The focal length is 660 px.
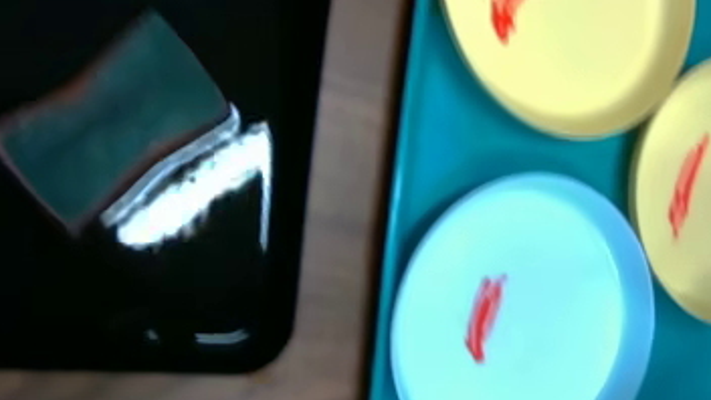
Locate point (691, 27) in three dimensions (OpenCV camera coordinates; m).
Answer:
(0.220, -0.113, 0.419)

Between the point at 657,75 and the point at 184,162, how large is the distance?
0.297 metres

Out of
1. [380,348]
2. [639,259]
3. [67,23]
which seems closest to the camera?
[67,23]

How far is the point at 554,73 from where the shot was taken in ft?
1.313

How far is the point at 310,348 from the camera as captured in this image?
1.165 feet

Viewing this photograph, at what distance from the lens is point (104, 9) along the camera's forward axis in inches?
12.52

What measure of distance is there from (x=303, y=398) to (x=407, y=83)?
181mm

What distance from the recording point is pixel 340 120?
0.361 metres

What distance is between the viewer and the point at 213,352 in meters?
0.335

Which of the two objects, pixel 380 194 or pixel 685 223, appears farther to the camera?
pixel 685 223

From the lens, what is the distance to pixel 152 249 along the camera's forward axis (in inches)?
12.81

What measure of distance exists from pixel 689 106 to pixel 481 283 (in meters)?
0.193

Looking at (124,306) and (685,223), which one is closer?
(124,306)

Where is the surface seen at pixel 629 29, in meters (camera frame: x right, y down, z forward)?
(0.177, -0.110, 0.418)

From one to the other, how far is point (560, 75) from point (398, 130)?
0.112 meters

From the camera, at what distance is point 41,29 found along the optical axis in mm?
309

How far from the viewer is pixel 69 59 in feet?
1.026

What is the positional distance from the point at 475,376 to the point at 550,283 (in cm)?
7.6

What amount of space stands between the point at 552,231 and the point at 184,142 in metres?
0.222

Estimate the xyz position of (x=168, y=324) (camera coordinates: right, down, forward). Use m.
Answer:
(-0.091, 0.062, 0.328)

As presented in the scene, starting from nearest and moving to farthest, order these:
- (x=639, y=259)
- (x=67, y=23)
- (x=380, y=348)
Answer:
(x=67, y=23) → (x=380, y=348) → (x=639, y=259)

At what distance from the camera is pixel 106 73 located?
31.7cm
